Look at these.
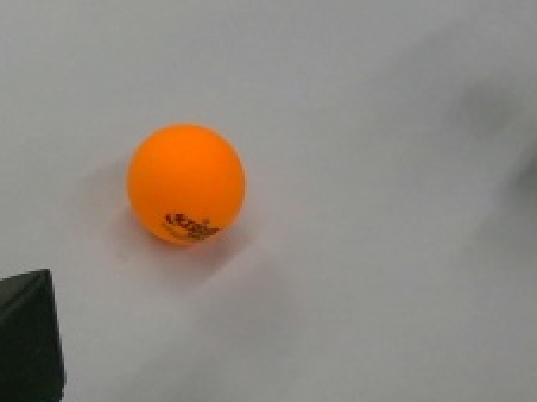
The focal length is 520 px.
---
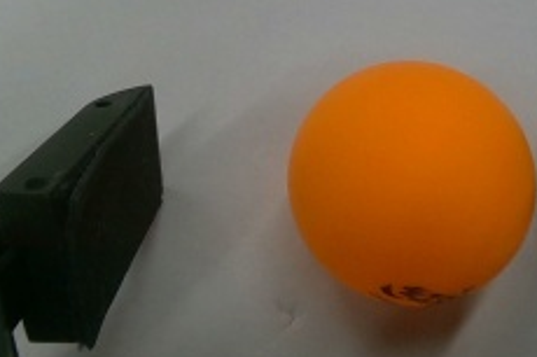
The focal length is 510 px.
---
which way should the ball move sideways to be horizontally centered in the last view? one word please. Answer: Left.
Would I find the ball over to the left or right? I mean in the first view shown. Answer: Left.
